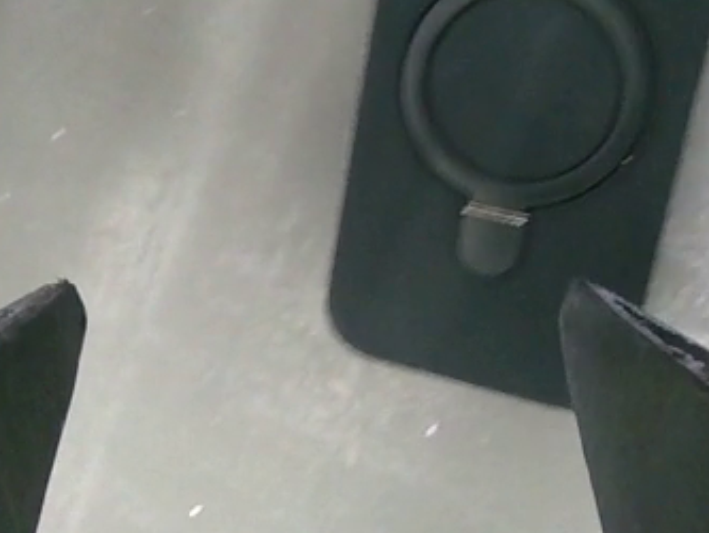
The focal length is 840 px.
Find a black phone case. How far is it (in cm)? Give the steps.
Position in the image: (543, 22)
Endpoints: (378, 15), (695, 90)
Size in the image = √((695 - 378)² + (90 - 15)²) = 326 px
Physical size ≈ 7.4 cm
Depth = focal length · physical size / size in the image = 840 · 7.4 / 326 = 19.1 cm
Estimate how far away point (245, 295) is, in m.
0.231
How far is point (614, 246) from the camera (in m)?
0.194
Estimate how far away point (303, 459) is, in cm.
23.5
